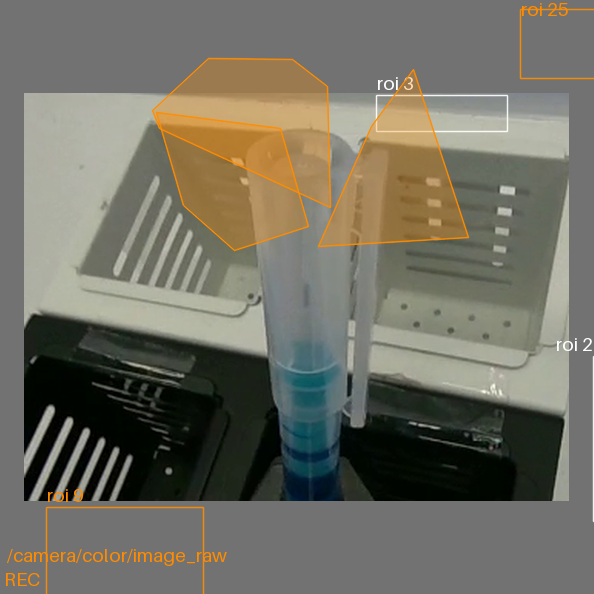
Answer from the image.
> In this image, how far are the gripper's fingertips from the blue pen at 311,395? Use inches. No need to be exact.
2
